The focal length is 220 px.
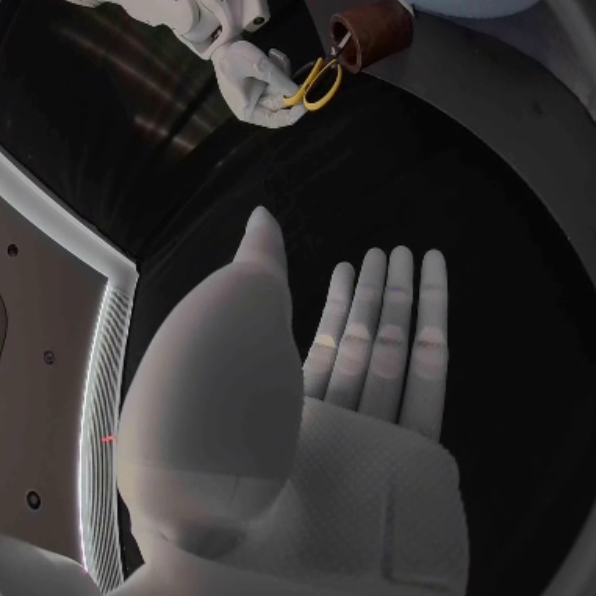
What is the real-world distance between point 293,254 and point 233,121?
0.766 m

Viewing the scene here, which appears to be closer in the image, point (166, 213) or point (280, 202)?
point (280, 202)

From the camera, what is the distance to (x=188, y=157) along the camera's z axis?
3.315 ft

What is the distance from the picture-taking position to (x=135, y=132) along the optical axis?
0.784m

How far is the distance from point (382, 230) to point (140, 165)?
1.288 metres

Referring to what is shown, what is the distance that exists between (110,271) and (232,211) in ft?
3.294

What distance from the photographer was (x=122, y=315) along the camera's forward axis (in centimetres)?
109.1

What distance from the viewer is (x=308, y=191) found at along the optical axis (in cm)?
75.5

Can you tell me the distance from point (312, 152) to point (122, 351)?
140.6cm

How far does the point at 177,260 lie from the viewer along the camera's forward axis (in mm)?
1031

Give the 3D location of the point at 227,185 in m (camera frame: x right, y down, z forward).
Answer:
(-0.364, -0.481, 1.014)

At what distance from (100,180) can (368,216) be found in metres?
1.465

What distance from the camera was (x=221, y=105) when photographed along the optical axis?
2.874ft

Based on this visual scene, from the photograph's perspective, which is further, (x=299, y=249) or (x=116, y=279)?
(x=116, y=279)

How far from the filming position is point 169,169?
101.4cm

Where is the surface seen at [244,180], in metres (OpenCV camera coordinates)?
(-0.254, -0.465, 0.955)

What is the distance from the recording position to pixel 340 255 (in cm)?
62.6

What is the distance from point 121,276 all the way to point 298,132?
1.374m

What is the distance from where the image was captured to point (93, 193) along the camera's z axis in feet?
2.834

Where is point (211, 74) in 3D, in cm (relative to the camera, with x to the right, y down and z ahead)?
(-39.2, -88.0, 75.0)
